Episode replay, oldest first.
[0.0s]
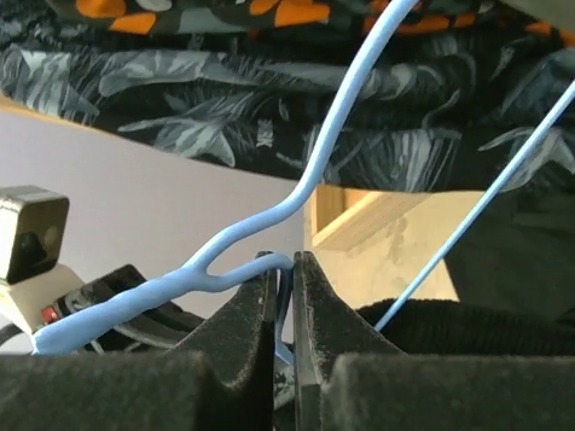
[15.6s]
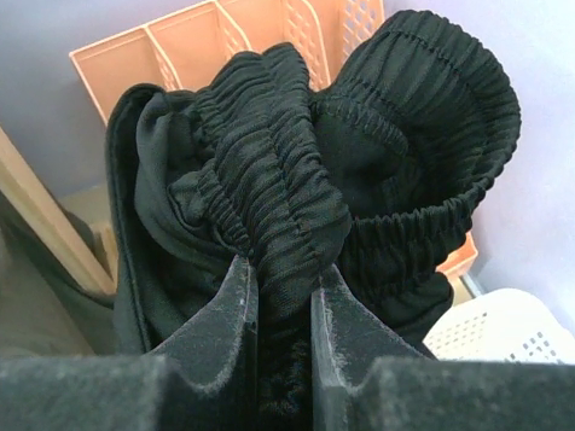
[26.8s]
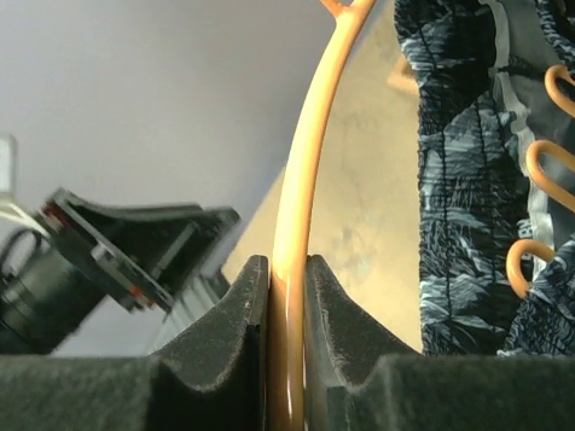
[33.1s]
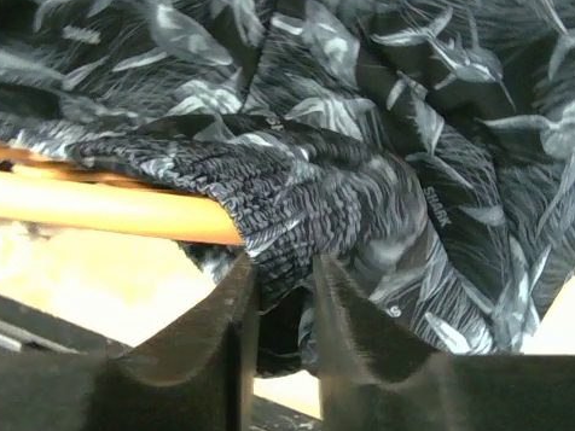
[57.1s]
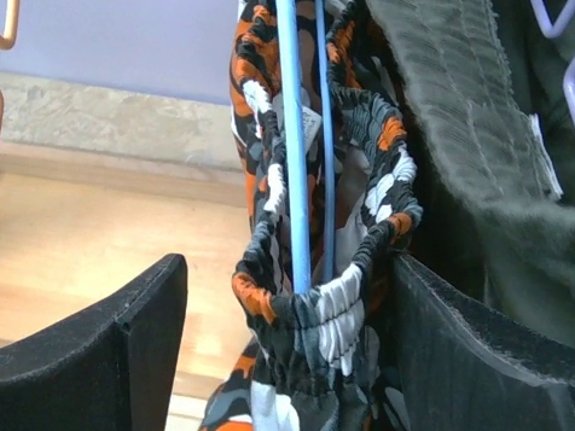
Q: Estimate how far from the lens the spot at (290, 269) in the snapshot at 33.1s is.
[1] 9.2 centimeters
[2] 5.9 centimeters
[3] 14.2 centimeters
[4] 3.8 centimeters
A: 3
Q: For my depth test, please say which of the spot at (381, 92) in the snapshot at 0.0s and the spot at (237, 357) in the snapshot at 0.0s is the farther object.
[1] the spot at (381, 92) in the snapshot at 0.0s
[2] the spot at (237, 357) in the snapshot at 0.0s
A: 1
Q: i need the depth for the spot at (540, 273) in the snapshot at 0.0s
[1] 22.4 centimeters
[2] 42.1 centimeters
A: 2
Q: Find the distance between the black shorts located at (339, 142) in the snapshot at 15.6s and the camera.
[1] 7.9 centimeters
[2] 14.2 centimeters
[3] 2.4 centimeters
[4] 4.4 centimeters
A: 2
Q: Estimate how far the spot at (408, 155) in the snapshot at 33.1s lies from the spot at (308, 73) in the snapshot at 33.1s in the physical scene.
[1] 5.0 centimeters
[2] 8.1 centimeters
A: 2
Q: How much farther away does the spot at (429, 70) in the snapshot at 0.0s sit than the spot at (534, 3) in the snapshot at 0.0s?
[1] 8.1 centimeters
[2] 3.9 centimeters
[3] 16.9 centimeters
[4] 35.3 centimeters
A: 1
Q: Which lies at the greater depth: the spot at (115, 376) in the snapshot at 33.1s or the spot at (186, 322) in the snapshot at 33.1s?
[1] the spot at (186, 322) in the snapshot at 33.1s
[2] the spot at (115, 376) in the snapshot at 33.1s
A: 1
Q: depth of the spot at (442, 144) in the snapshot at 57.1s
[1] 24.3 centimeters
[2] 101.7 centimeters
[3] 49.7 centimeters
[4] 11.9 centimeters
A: 4
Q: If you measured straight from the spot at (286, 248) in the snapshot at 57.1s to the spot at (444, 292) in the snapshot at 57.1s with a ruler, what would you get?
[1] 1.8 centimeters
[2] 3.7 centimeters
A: 2
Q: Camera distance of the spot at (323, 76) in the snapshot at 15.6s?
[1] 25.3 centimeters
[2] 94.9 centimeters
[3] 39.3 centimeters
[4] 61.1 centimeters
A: 4
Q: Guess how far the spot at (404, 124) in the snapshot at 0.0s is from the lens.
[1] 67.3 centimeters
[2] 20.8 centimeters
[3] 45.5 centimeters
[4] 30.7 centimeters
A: 4
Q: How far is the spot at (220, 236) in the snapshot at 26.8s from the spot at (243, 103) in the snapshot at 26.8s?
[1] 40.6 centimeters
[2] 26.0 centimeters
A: 1
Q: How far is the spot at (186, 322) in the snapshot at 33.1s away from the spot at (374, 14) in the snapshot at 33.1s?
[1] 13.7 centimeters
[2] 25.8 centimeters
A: 2
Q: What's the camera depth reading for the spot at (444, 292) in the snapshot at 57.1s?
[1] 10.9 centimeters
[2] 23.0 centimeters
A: 1
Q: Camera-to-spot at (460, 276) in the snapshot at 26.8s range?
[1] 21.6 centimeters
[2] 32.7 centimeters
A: 1
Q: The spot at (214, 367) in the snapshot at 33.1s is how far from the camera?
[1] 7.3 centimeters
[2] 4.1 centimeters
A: 1
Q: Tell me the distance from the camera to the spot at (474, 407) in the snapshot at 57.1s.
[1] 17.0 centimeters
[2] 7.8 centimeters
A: 2
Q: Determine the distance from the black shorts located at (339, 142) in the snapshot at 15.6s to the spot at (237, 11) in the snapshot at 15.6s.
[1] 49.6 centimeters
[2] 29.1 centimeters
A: 1
